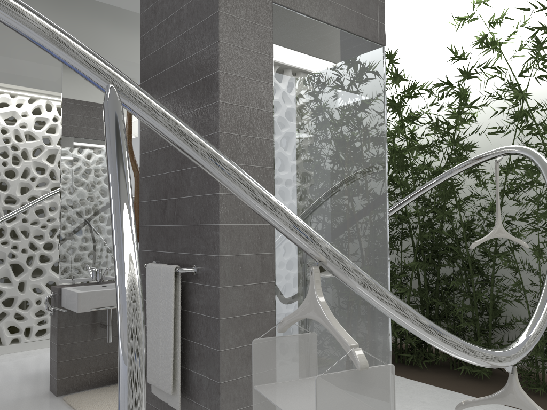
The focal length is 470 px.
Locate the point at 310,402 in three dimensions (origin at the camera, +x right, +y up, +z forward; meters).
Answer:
(0.09, -0.49, 1.17)

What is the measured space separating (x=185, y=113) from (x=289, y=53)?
23.4 inches

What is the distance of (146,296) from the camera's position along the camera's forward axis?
2.35m

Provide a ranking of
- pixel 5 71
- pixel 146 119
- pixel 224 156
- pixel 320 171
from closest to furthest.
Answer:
pixel 146 119
pixel 224 156
pixel 320 171
pixel 5 71

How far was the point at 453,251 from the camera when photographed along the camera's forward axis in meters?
4.98

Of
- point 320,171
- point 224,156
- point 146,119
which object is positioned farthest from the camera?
point 320,171

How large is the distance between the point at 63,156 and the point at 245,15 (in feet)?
8.03

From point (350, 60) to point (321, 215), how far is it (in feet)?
2.95

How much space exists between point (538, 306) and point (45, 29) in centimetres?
185

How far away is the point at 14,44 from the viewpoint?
5.41m

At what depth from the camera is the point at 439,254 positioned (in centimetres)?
514

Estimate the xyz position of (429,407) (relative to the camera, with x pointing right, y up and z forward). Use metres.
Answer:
(1.26, -1.64, 3.84)

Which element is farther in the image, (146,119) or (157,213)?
(157,213)

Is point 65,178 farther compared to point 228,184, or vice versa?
point 65,178

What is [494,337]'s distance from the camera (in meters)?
5.20

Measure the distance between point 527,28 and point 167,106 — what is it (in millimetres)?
3343

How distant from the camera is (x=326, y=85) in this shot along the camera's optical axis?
8.19ft

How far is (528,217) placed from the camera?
4713mm

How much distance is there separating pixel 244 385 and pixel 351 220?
40.6 inches

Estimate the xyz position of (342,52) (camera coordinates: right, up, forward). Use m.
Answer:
(0.37, 0.83, 2.59)

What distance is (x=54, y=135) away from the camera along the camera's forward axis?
603cm

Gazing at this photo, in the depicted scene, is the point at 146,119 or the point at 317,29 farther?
the point at 317,29

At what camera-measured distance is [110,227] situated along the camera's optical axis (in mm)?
4169
